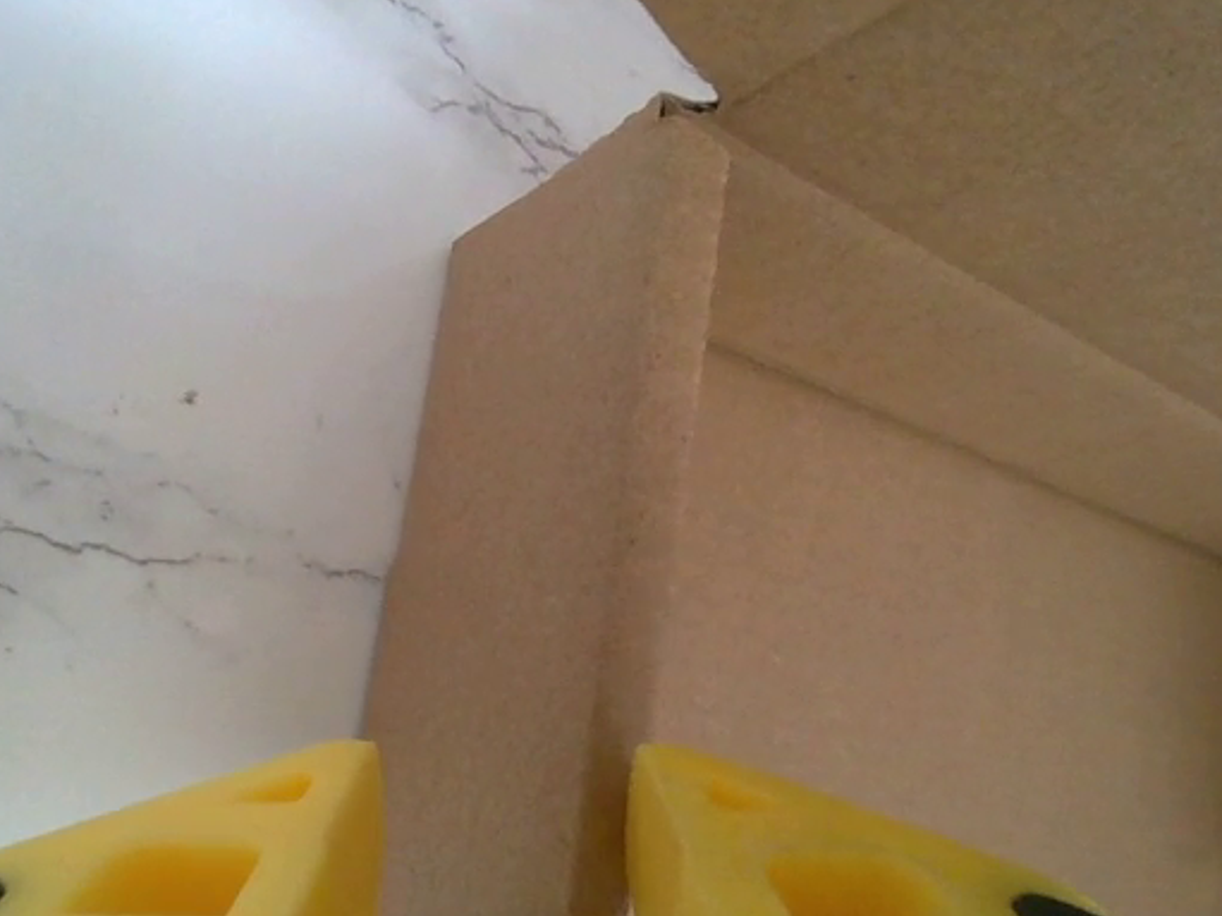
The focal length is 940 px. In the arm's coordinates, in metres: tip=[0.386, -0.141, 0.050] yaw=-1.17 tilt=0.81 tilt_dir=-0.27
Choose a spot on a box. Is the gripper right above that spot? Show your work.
Box: pixel (845, 462)
Spot straight below the gripper: (342, 732)
Offset right in the image: about 0.108 m
Offset up in the image: about 0.047 m
Image right, in the arm's axes = (cos(yaw), sin(yaw)) = (cos(-1.17), sin(-1.17)) = (0.390, -0.921)
Image up, in the arm's axes = (-sin(yaw), cos(yaw)) = (0.921, 0.390)
Move = offset right * image right + offset up * image up = 0.108 * (0.390, -0.921) + 0.047 * (0.921, 0.390) = (0.085, -0.081) m
Target = tip + move = (0.386, -0.141) + (0.085, -0.081) = (0.471, -0.222) m
Distance to move = sqrt(0.085^2 + (-0.081)^2) = 0.117 m
Lined up (within 0.02 m)? 0.117 >= 0.02, so no
